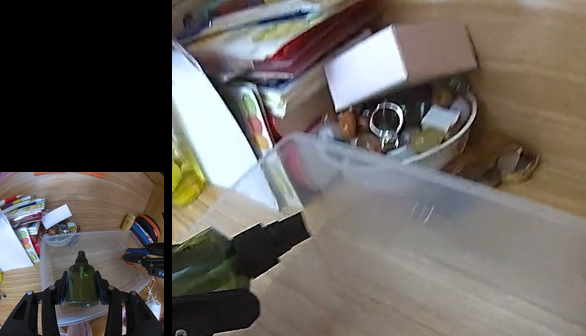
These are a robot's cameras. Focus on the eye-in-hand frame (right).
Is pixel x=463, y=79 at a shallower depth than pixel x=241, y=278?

no

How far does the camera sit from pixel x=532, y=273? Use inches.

6.9 inches

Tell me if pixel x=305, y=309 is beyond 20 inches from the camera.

no

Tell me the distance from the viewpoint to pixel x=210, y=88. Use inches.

10.1 inches

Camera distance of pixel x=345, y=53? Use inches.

9.7 inches

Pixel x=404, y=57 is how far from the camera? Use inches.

8.6 inches

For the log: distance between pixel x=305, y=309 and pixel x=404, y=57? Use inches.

6.4 inches

